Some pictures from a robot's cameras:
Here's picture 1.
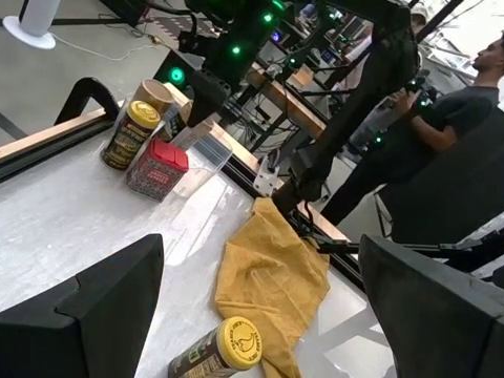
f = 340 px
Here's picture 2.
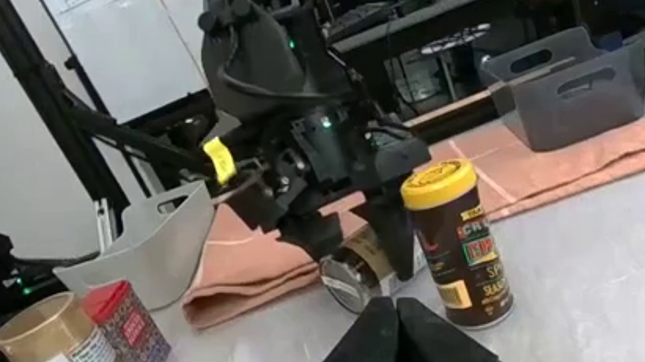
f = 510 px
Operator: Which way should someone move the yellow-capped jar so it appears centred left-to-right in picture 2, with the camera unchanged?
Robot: left
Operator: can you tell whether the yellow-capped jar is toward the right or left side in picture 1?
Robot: left
